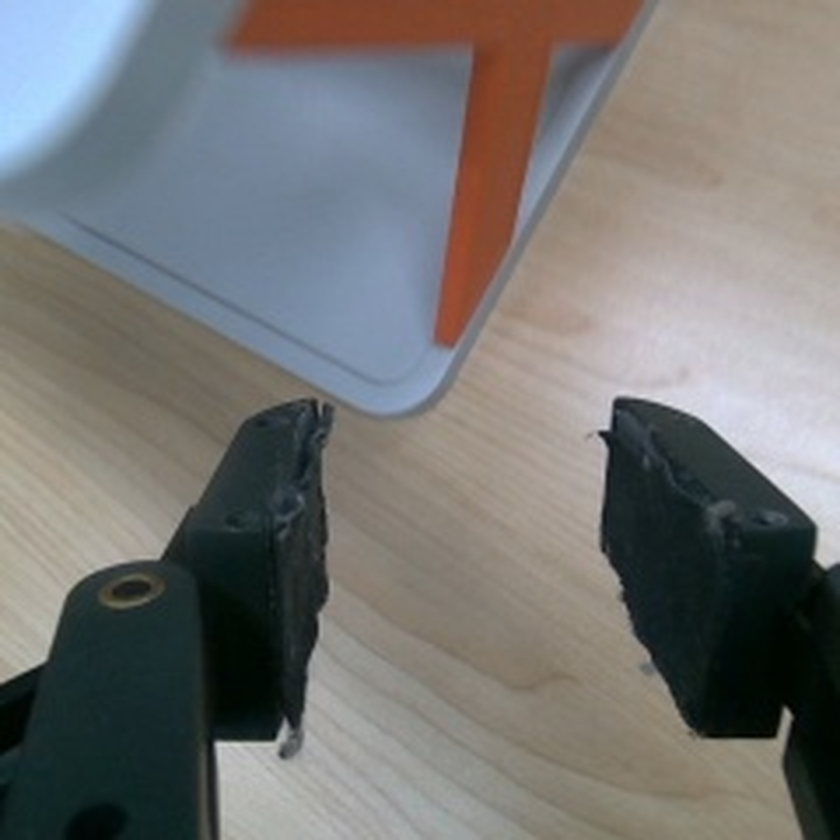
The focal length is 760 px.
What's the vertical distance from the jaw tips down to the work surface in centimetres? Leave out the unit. 12.8
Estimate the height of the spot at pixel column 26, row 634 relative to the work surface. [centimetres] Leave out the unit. 0.0
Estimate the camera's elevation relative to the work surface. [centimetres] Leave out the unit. 23.8
